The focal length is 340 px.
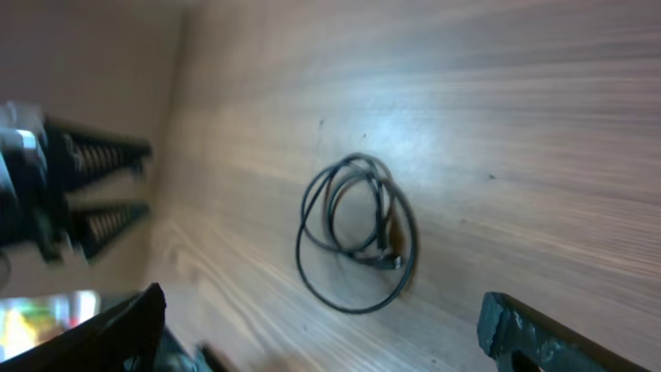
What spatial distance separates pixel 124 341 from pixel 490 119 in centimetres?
31.8

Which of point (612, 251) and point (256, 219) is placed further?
point (256, 219)

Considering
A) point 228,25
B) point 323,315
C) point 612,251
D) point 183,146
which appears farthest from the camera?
point 183,146

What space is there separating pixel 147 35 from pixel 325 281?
0.80 meters

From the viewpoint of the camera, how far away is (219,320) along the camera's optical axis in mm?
607

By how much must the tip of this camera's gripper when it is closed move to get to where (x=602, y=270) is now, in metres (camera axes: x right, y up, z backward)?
(0.200, -0.027, -0.146)

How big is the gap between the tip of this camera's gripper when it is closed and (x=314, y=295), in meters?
0.37

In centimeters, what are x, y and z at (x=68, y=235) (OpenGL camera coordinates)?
(-23.9, -4.6, -30.7)

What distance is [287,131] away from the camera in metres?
0.52

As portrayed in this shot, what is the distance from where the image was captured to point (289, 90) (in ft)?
1.72

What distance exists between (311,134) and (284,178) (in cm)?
8.1

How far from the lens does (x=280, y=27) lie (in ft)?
1.84

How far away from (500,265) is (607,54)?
0.601ft

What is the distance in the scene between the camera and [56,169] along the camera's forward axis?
24.6 cm

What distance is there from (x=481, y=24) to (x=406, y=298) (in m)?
0.28

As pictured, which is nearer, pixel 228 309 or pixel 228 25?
pixel 228 309

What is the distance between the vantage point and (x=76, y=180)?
0.26 meters

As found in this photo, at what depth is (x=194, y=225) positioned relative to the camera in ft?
2.33

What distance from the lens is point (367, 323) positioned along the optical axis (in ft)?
1.25

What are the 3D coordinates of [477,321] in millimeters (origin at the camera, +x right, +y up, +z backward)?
(134, -122, -297)

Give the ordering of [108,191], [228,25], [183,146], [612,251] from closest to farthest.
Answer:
[612,251]
[228,25]
[183,146]
[108,191]

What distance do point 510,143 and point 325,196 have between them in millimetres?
230

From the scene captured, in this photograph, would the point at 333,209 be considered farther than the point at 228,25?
No

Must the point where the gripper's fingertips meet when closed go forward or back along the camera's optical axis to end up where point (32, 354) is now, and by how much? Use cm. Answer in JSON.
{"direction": "back", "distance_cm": 3.5}

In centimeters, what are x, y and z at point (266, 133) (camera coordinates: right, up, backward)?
(-10.0, 8.5, -55.6)

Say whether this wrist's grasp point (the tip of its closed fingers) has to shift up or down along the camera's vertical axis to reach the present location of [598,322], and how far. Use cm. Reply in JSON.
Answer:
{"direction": "down", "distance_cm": 6.5}

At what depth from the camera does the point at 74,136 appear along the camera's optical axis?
26.8 cm
